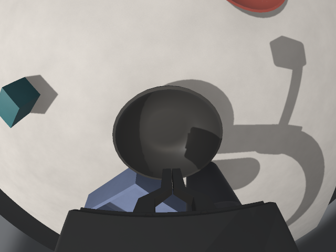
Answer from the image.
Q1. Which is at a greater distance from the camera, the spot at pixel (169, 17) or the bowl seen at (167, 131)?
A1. bowl seen at (167, 131)

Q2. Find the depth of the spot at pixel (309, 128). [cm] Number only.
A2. 22.6

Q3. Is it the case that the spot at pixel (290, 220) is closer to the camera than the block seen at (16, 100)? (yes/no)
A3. No

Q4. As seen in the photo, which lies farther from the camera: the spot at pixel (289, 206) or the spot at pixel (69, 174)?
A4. spot at pixel (289, 206)

